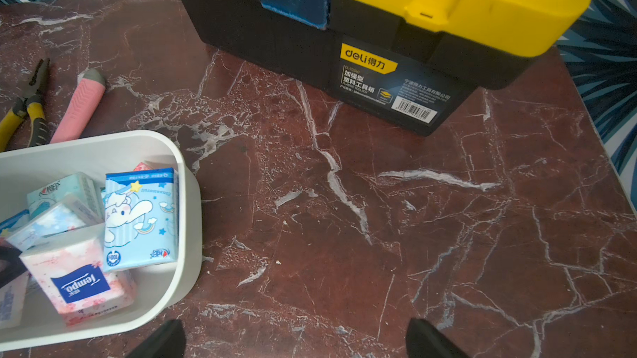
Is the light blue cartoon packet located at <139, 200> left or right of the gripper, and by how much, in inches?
left by 5.0
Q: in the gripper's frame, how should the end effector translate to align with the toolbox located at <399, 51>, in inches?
right by 3.2, up by 3.9
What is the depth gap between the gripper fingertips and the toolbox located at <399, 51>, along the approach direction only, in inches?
6.1
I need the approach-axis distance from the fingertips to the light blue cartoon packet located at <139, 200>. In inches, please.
4.2
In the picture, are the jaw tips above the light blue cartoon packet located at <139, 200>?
no
